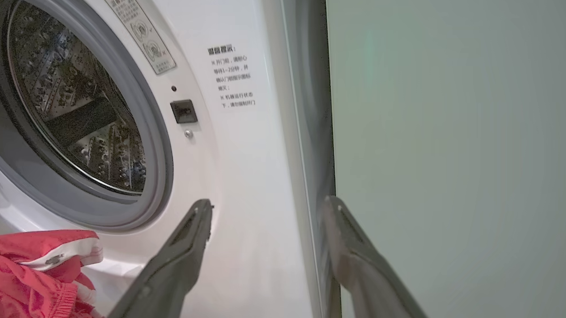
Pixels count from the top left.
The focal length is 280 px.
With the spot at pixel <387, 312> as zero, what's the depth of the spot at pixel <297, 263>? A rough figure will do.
245 mm.

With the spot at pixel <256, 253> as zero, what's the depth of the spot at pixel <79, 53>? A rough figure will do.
238 mm.

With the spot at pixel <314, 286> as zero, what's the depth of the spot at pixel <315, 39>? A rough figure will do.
-129 mm.

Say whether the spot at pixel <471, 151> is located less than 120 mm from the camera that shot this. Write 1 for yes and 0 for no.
0

